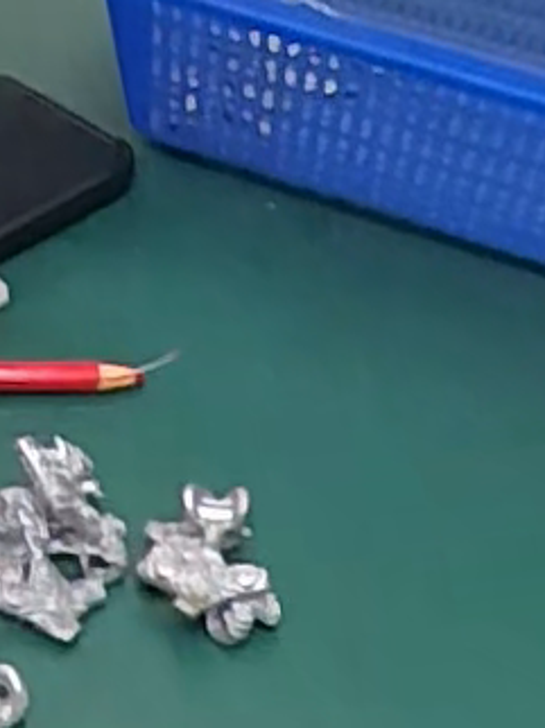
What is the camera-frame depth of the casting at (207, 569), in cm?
35.9
